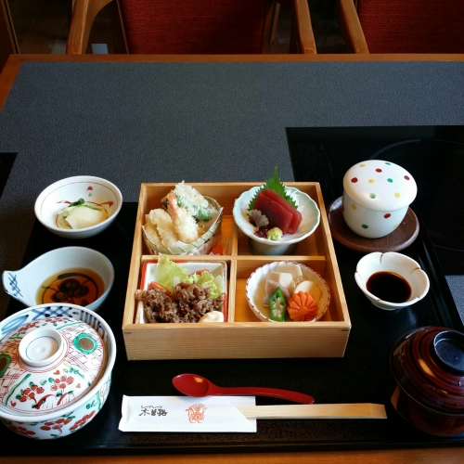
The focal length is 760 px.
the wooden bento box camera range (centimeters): 76.7
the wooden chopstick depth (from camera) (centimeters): 67.8
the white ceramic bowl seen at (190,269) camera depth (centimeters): 77.2
